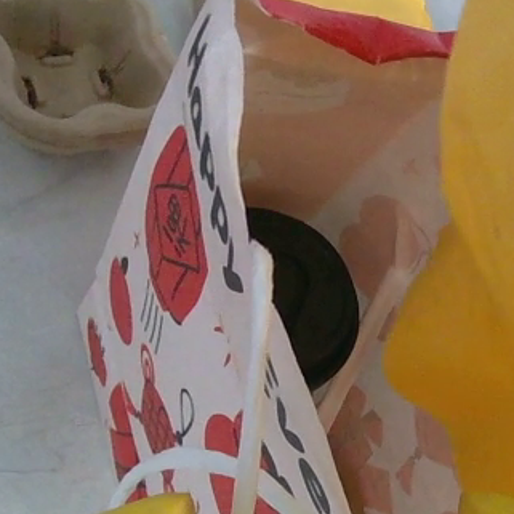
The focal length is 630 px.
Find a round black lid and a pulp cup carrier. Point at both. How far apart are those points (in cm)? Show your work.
Round black lid: at (298, 295), depth ≈ 27.0 cm
Pulp cup carrier: at (42, 39), depth ≈ 36.5 cm
Offset in the image plane ≈ 21.4 cm
Depth offset = 36.5 − 27.0 = 9.5 cm
Straight-line distance = √(offset in the image plane² + depth offset²) = √(21.4² + 9.5²) = 23.4 cm
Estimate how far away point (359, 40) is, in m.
0.176
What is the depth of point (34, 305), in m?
0.342
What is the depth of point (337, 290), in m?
0.283
